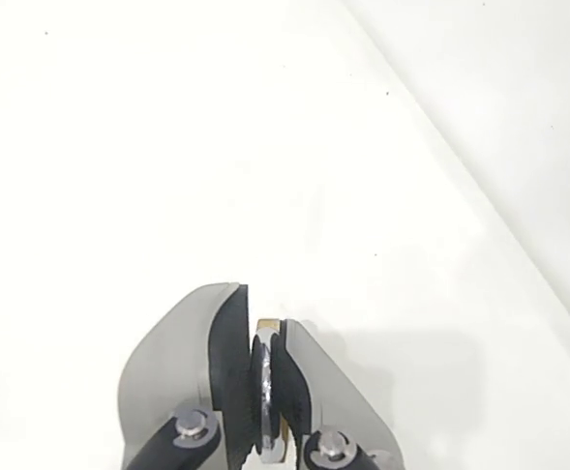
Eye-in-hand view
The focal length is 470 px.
range to the small lock @ [269, 401]	4.4 inches
lens-to-surface at [346, 161] distance	7.4 inches
the surface at [228, 41] distance from viewpoint	8.3 inches
the surface at [302, 202] camera depth	7.3 inches
distance camera to the surface at [345, 411]	3.8 inches
the surface at [72, 425] camera depth	7.0 inches
measured depth of the surface at [38, 347]	7.5 inches
